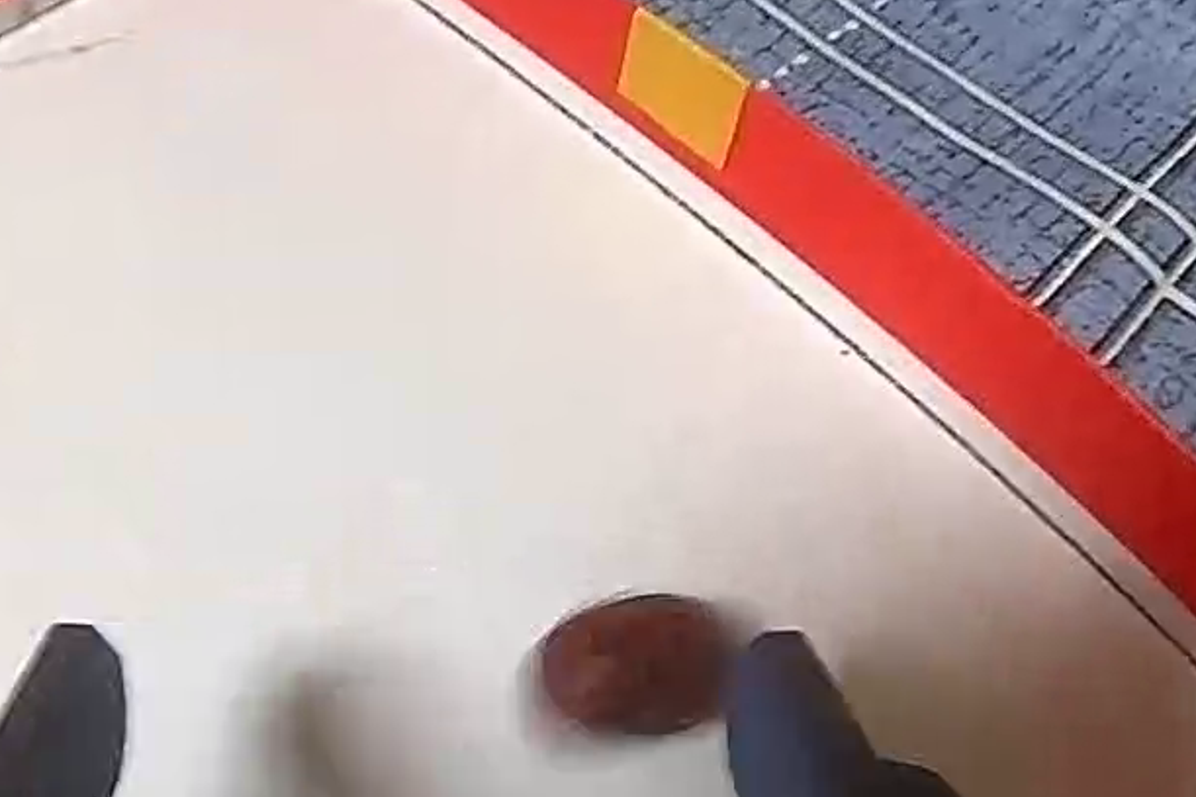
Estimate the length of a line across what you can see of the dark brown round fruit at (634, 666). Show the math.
Physical span ≈ 1.8 cm
Edges: (634, 596), (634, 737)
Span in pixels = 737 − 596 = 141 px
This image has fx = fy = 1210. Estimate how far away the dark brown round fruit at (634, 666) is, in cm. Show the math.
Depth = focal length × physical span / span in pixels = 1210 × 1.8 / 141 = 15.4 cm
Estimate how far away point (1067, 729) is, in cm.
14.0
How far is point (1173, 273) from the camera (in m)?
0.183
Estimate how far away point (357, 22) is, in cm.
22.7
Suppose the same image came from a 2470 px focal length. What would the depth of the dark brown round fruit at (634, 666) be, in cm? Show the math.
Depth = focal length × physical span / span in pixels = 2470 × 1.8 / 141 = 31.5 cm
